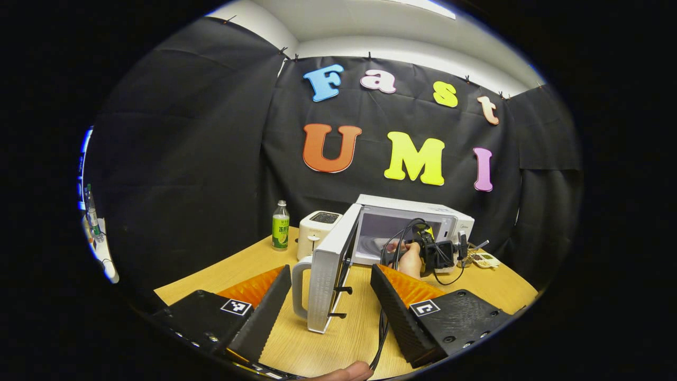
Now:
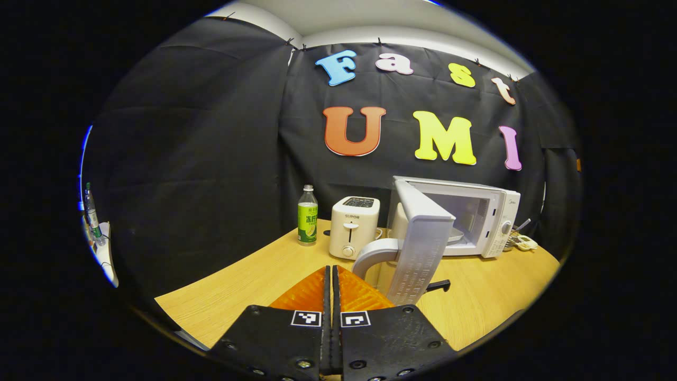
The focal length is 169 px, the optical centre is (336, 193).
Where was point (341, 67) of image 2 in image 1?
[327, 83]
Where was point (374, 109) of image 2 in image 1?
[351, 128]
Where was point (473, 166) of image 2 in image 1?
[440, 186]
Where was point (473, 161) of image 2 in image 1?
[440, 181]
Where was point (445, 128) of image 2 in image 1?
[417, 149]
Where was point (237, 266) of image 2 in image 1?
[221, 266]
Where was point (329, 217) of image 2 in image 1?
[299, 228]
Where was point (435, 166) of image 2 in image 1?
[402, 186]
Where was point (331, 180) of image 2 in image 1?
[306, 193]
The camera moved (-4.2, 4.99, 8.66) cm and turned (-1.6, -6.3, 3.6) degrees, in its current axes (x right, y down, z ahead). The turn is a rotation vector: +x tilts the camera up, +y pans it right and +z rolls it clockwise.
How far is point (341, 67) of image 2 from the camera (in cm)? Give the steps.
Same point in image 1: (327, 83)
Lens distortion: too large to triangulate
Estimated depth ≈ 74.0 cm
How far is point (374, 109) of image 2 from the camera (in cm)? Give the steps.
Same point in image 1: (351, 128)
Lens distortion: too large to triangulate
Estimated depth ≈ 73.2 cm
